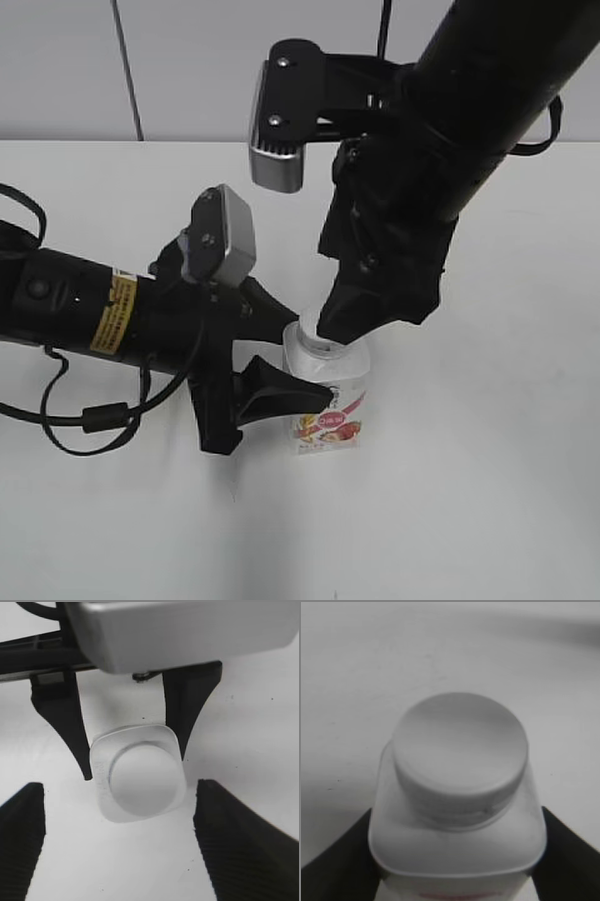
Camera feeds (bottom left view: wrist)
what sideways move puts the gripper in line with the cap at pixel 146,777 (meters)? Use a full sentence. The horizontal offset in the image from the tool tip to the cap at pixel 146,777 is 0.014 metres right.
